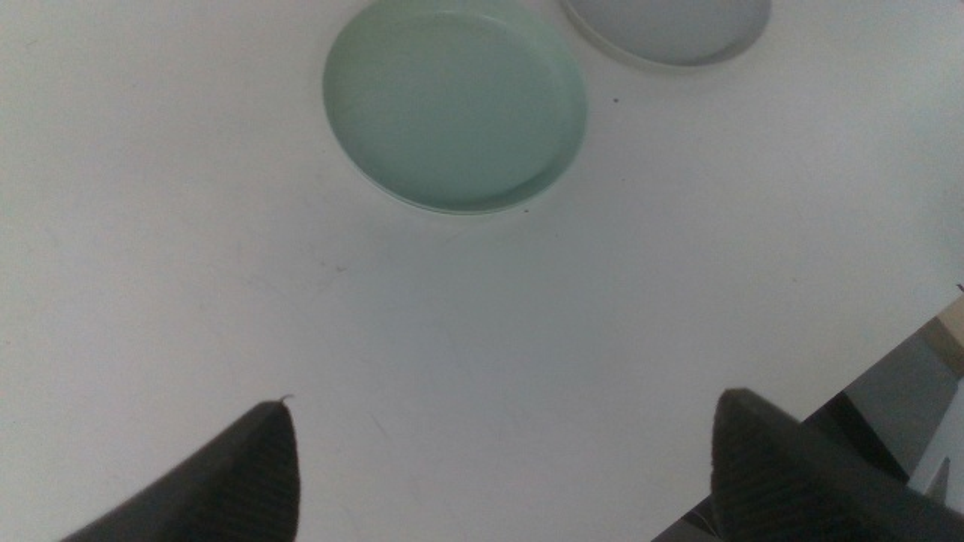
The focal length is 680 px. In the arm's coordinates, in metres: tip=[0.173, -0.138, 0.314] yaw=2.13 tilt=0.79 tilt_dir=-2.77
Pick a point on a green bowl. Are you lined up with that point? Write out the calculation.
Green bowl: at (452, 101)
Going straight down, the gripper lands at: (412, 521)
Offset right in the picture ≈ 0.028 m
Offset up in the picture ≈ 0.280 m
Picture right, in the arm's axes = (cos(yaw), sin(yaw)) = (cos(2.13), sin(2.13)) = (-0.531, 0.848)
Picture up, in the arm's axes = (-sin(yaw), cos(yaw)) = (-0.848, -0.531)
Move = offset right × picture right + offset up × picture up = 0.028 × (-0.531, 0.848) + 0.280 × (-0.848, -0.531) = (-0.252, -0.125) m
Target = tip + move = (0.173, -0.138) + (-0.252, -0.125) = (-0.079, -0.263) m
Distance to move = √((-0.252)² + (-0.125)²) = 0.281 m
Lined up (within 0.02 m)? 0.281 ≥ 0.02, so no
